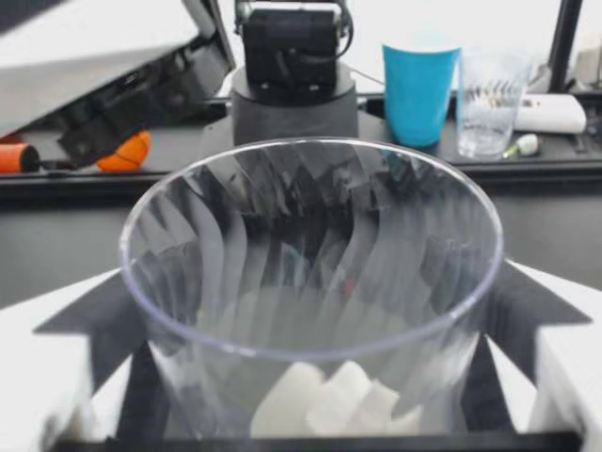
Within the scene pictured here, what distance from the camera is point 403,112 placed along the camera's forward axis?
0.638 metres

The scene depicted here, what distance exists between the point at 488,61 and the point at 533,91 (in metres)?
0.142

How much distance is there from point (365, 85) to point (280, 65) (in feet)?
0.774

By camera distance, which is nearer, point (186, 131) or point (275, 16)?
point (275, 16)

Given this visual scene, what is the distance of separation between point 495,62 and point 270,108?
0.239 metres

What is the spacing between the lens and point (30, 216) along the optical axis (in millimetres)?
555

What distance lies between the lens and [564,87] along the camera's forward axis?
2.371 feet

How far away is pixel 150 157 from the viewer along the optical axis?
0.636m

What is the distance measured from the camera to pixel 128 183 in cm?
58.4

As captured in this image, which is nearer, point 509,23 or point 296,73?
point 296,73

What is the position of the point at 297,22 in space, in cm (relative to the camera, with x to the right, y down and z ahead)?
(-1.9, -17.1, 51.3)

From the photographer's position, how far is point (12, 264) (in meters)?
0.501

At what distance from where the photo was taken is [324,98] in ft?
1.820

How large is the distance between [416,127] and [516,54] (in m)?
0.125

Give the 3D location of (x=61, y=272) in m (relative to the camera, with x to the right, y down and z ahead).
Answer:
(-0.211, 0.041, 0.491)

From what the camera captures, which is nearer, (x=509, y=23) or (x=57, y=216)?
(x=57, y=216)

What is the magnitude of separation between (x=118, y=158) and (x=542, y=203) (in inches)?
16.20

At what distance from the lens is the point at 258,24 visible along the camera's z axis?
0.515 metres

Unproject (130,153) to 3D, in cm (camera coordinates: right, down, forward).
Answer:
(-18.8, -6.9, 59.5)

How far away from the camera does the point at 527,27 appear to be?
0.765 metres

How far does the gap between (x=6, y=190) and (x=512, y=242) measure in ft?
1.558
